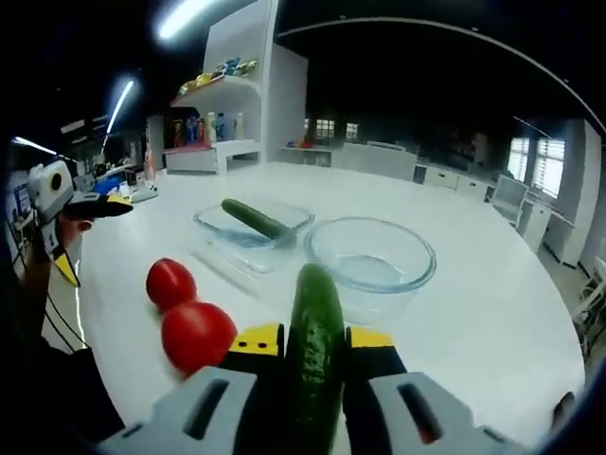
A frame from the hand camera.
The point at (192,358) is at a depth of 10.4cm.
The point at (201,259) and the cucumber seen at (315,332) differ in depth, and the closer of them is the cucumber seen at (315,332).
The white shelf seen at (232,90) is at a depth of 91.0cm.
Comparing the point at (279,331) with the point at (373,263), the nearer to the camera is the point at (279,331).
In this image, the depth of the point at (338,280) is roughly 18.3cm.
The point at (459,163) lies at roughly 269.9cm from the camera.
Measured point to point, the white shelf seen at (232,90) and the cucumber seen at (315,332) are 129.2cm apart.
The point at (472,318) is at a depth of 18.8cm.
